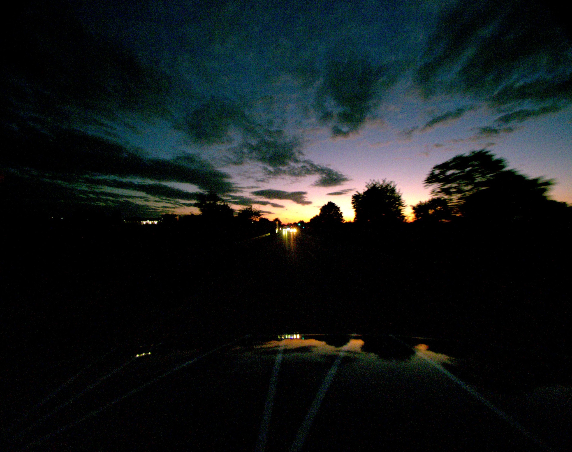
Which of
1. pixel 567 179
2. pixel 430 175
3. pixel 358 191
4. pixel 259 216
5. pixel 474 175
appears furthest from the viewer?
pixel 259 216

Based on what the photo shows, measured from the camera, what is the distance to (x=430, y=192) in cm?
2939

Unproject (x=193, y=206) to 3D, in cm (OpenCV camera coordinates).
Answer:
(-2424, -510, 5315)

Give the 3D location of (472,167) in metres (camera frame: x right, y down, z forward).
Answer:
(22.82, -7.21, 25.72)

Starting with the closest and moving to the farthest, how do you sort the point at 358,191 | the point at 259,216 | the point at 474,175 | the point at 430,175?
the point at 474,175 < the point at 430,175 < the point at 358,191 < the point at 259,216

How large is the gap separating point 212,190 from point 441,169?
4831 cm

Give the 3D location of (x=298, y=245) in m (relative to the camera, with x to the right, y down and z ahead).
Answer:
(1.02, 1.82, 19.27)

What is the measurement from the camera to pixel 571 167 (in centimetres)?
1420

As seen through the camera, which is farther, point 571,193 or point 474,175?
point 474,175

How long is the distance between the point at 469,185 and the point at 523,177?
5.21 meters

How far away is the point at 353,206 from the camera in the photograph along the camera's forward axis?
51.9 meters

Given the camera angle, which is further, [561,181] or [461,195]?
[461,195]

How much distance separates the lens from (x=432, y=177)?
85.2 feet

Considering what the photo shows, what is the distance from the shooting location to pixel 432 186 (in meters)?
27.5

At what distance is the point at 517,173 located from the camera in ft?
70.1

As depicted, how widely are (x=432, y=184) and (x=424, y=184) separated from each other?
1.78 meters

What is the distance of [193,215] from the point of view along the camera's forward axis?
40651 millimetres

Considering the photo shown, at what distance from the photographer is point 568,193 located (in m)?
14.5

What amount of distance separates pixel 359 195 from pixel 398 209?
477 inches

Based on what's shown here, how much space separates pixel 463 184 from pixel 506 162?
624 centimetres

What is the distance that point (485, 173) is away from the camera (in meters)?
22.2

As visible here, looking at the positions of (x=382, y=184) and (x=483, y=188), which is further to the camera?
(x=382, y=184)

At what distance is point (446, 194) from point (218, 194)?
48830 millimetres
